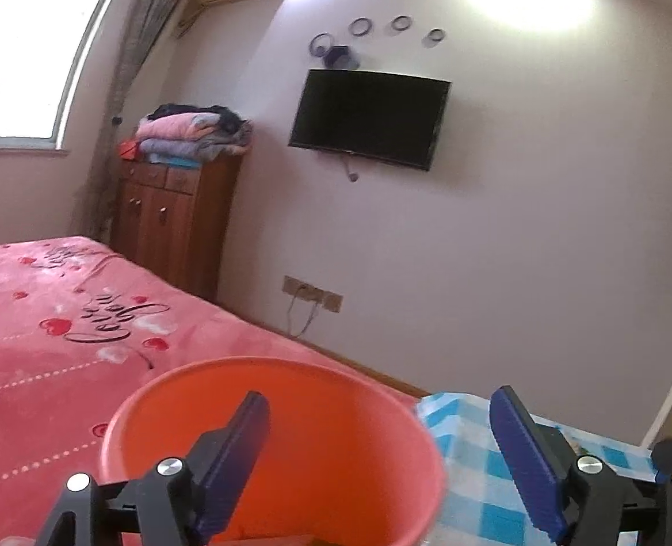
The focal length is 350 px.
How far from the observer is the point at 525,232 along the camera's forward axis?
132.7 centimetres

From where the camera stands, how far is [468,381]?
149.4 cm

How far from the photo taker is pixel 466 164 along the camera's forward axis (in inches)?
55.49

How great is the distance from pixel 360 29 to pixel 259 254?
1361mm

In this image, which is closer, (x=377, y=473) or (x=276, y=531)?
(x=377, y=473)

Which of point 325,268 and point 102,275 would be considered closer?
point 102,275

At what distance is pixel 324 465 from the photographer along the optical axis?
0.926 feet

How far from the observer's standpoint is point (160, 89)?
227.1 cm

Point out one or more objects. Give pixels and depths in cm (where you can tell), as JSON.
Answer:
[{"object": "orange bucket", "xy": [292, 468], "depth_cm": 28.6}, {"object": "bed", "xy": [10, 358]}, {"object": "wall TV", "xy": [370, 118], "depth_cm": 149.6}, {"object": "wooden cabinet", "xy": [172, 220], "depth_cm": 181.5}]

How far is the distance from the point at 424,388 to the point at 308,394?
1441 millimetres

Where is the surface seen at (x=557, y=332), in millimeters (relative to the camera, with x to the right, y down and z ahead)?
(952, 246, 1293)

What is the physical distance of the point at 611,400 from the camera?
1.177 m

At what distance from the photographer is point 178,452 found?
221 millimetres

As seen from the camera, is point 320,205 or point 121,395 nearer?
point 121,395

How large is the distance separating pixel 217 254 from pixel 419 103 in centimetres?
138.3

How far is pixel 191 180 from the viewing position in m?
1.728

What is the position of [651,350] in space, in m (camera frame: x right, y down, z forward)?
(1.398, 0.319, 1.078)

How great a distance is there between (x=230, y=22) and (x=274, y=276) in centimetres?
183.9
